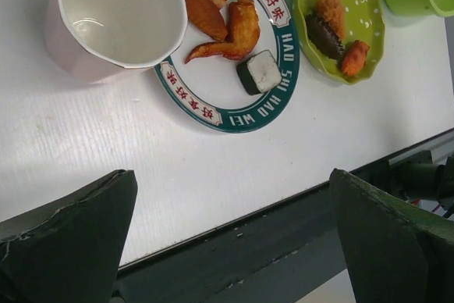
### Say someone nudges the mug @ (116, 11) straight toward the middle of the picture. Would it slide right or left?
Right.

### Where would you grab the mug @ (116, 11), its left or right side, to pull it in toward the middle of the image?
Right.

